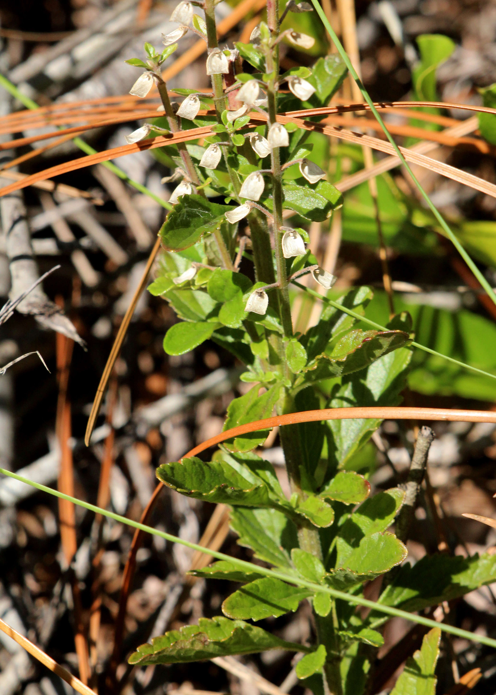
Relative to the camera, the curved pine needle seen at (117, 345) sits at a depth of 9.7 inches.
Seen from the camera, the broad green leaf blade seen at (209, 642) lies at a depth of 7.5 inches.
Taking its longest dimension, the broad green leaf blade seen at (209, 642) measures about 1.6 inches.
